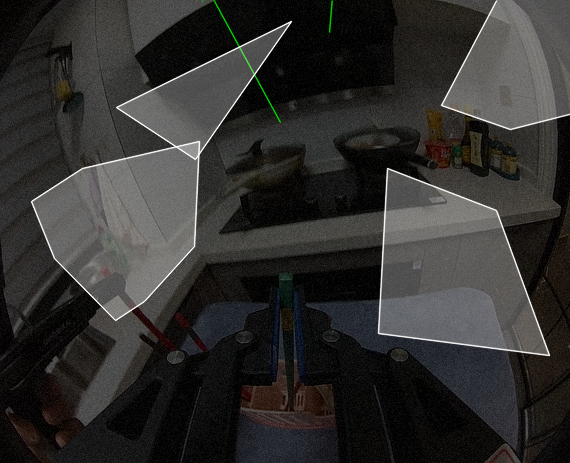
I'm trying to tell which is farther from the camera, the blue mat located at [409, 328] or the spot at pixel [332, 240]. spot at pixel [332, 240]
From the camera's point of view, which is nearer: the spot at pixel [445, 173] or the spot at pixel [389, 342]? spot at pixel [389, 342]
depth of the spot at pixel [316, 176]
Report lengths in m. 0.97
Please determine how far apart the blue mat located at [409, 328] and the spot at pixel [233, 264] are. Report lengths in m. 0.54
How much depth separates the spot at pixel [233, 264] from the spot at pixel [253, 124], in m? 0.27
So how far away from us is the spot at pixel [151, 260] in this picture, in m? 0.75
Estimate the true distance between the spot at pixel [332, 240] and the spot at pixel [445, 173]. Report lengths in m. 0.59
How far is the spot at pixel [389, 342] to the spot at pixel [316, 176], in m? 0.80
